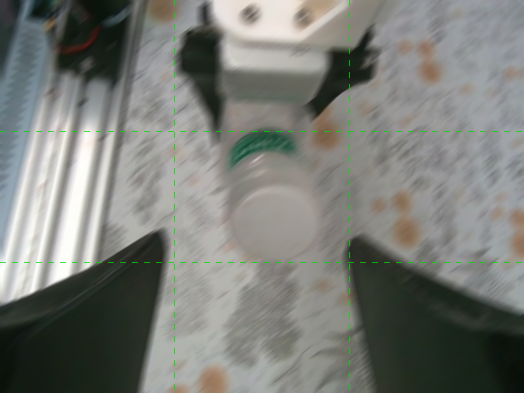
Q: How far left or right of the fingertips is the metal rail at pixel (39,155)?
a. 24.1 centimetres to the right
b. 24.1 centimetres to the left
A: b
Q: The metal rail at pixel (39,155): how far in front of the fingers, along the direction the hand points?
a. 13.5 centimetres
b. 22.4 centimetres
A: b
